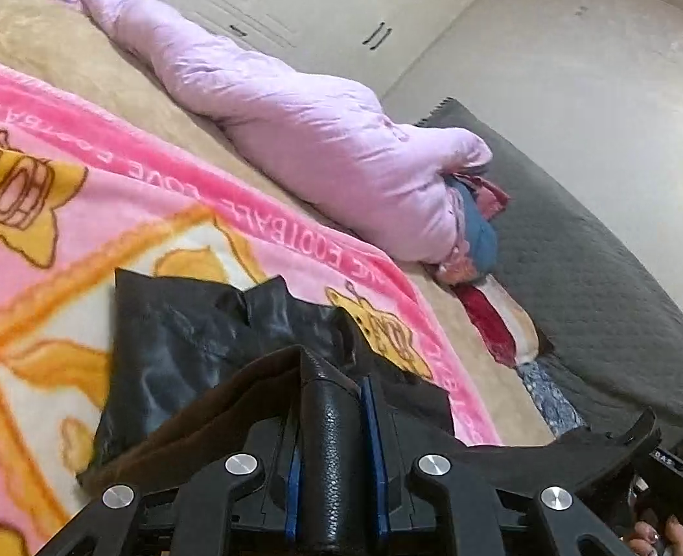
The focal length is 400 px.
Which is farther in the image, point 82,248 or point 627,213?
point 627,213

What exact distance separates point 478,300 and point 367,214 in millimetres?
563

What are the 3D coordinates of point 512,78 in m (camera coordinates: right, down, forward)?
(1.051, -1.236, 2.081)

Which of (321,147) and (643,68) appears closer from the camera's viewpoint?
(321,147)

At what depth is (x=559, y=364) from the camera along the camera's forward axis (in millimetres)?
1264

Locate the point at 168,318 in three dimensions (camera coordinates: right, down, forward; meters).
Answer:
(-0.142, 0.033, 0.306)

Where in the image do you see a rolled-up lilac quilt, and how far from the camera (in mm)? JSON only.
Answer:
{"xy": [284, 120], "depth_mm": 813}

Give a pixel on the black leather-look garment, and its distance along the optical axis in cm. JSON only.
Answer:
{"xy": [181, 346], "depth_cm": 29.4}

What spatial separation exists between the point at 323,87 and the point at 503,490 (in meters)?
0.925

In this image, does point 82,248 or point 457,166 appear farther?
point 457,166

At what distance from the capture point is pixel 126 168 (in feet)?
1.522

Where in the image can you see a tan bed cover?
(12,30)

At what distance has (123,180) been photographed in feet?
1.390

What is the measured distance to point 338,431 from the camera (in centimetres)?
9.2

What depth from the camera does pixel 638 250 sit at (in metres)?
1.371

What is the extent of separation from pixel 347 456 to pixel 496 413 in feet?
2.722

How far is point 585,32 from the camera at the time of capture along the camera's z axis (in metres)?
1.760

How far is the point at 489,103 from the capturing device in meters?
2.162

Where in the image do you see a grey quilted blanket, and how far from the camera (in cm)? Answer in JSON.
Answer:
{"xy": [596, 283], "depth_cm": 130.7}

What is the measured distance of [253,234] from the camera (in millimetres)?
602

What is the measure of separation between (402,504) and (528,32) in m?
2.871
